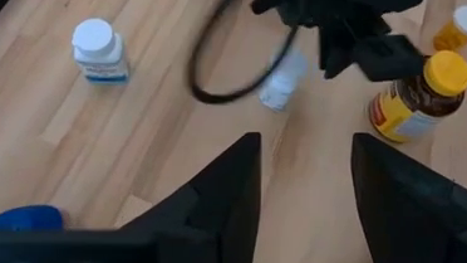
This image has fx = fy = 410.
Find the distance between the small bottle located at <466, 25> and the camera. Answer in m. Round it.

0.54 m.

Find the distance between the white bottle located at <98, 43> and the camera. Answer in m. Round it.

0.42 m.

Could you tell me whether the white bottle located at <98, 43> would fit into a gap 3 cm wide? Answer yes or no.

No.

